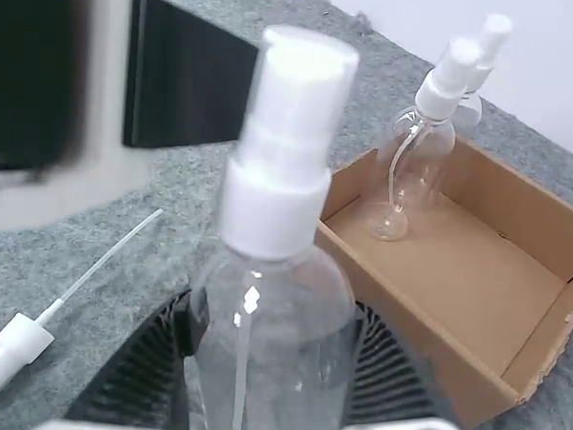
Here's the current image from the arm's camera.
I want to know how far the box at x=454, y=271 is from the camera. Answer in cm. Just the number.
30.2
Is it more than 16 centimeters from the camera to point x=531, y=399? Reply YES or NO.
YES.
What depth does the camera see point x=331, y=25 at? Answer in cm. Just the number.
50.1
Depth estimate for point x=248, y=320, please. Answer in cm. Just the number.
10.4
